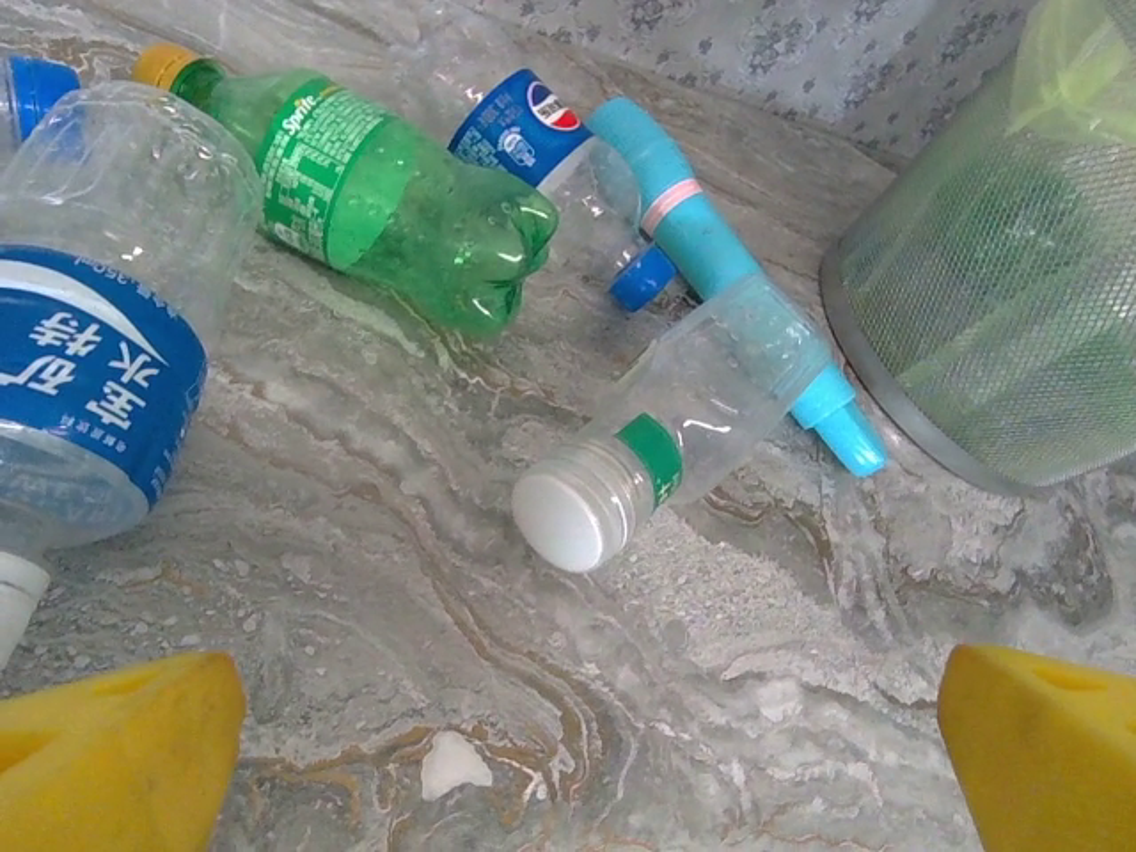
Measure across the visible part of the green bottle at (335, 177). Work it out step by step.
Real size ≈ 15.8 cm
Endpoints: (135, 72), (525, 277)
Apparent size = sqrt((525 - 135)^2 + (277 - 72)^2) = 441 px
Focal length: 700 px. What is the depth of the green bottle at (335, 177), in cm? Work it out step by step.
Depth = focal length * real size / apparent size = 700 * 15.8 / 441 = 25.1 cm
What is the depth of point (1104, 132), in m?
0.288
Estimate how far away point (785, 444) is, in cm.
35.1
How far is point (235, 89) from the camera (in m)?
0.248
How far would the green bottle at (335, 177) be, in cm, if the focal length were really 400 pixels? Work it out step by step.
Depth = focal length * real size / apparent size = 400 * 15.8 / 441 = 14.3 cm
